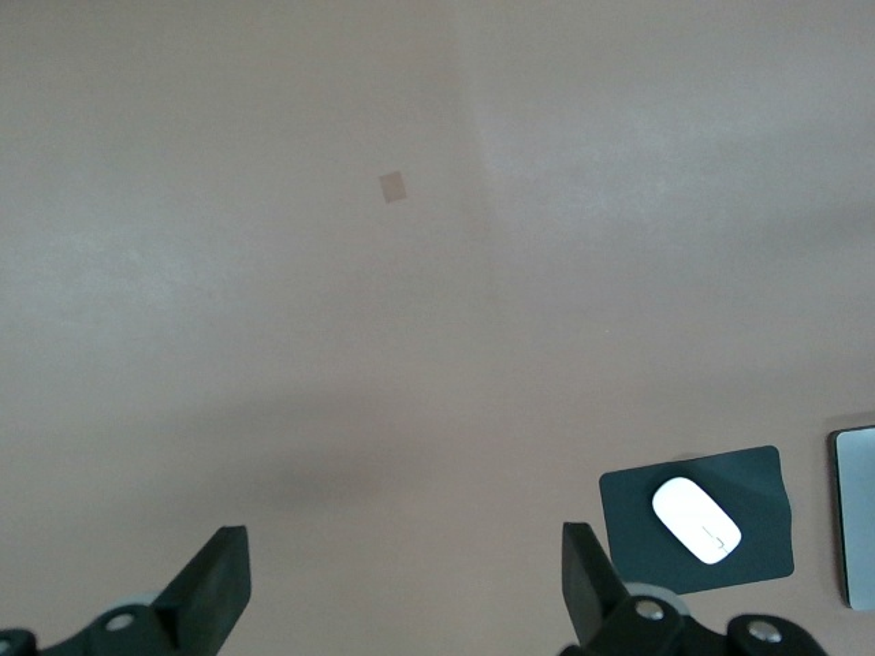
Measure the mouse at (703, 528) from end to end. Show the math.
Physical size: about 10.9 cm
Endpoints: (662, 484), (727, 554)
Size in the image = sqrt((727 - 662)^2 + (554 - 484)^2) = 96 px
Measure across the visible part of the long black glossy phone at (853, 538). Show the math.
Physical size: about 21.4 cm
Endpoints: (853, 429), (853, 608)
Size in the image = 608 - 429 = 179 px
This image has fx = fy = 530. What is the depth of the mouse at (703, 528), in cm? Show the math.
Depth = focal length * physical size / size in the image = 530 * 10.9 / 96 = 60.2 cm
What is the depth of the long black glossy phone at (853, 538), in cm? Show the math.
Depth = focal length * physical size / size in the image = 530 * 21.4 / 179 = 63.4 cm
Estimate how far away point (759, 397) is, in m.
0.595
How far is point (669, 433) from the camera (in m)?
0.601
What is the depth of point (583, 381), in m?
0.596
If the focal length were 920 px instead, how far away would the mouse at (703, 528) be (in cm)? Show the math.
Depth = focal length * physical size / size in the image = 920 * 10.9 / 96 = 104.5 cm
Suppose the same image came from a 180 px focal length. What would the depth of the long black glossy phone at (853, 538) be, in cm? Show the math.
Depth = focal length * physical size / size in the image = 180 * 21.4 / 179 = 21.5 cm
